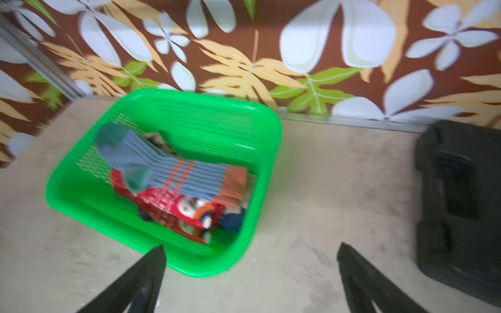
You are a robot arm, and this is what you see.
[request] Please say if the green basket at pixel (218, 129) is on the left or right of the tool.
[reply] left
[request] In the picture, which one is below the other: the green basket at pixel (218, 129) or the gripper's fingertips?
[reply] the gripper's fingertips
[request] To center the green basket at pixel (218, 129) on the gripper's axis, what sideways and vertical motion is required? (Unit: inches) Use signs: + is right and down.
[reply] (-2.9, 1.6)
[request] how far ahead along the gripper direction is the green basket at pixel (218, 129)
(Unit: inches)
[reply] 12.4
